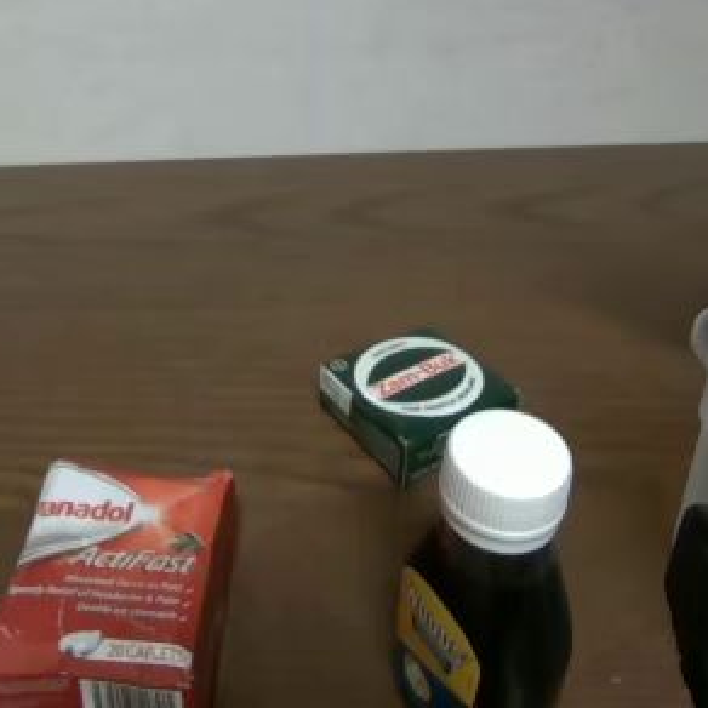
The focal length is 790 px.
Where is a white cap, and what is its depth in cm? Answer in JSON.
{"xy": [505, 476], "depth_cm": 18.1}
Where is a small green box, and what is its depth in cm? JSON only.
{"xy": [408, 384], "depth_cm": 34.3}
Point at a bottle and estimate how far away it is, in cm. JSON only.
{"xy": [483, 626], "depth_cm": 19.8}
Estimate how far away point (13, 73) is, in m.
0.602
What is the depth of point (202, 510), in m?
0.274
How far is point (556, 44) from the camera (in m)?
0.577
